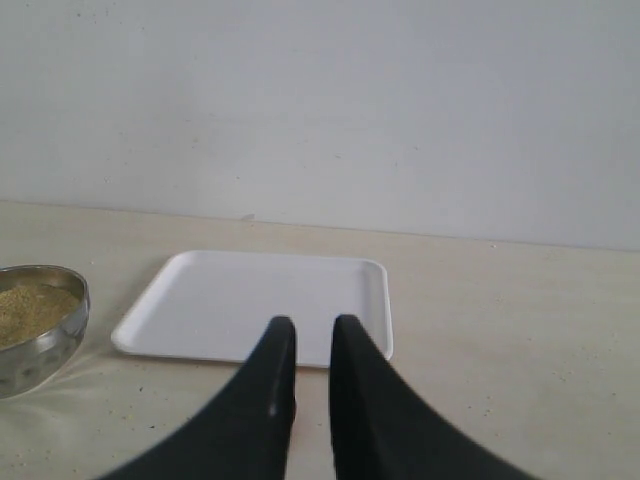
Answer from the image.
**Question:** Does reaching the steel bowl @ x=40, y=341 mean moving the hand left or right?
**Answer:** left

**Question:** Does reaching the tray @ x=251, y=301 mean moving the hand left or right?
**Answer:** left

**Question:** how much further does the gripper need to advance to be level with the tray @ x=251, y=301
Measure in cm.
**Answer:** 36.5

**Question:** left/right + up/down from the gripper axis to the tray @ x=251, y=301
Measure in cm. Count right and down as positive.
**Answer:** (-6.7, 19.5)

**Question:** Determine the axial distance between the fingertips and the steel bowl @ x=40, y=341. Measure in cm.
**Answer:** 21.8

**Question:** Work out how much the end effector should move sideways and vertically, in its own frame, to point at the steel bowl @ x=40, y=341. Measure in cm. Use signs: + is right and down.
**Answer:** (-20.4, 14.3)

